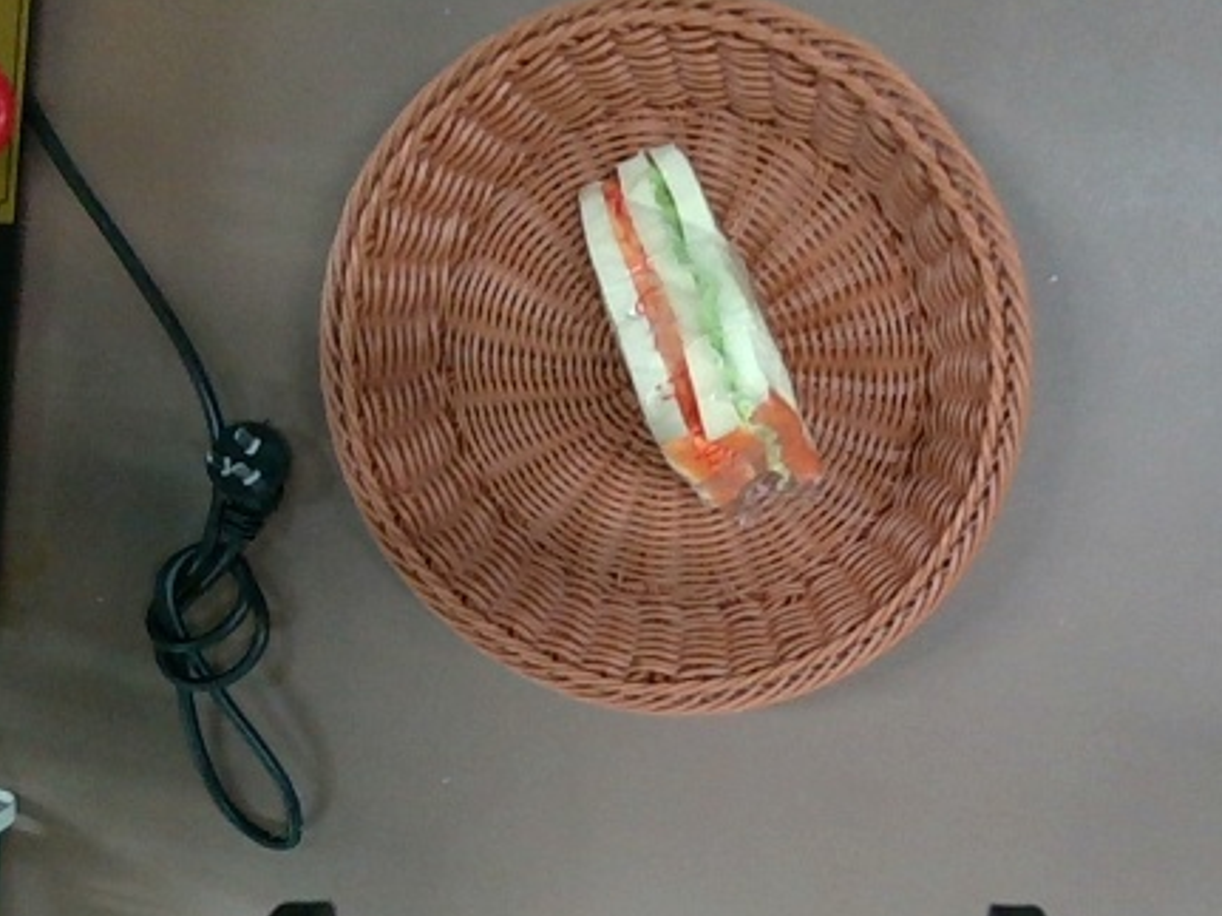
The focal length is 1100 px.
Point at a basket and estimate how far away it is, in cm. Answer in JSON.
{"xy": [514, 489], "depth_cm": 51.5}
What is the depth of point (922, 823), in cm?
55.5
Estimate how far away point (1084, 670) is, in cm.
52.5
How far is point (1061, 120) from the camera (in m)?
0.461
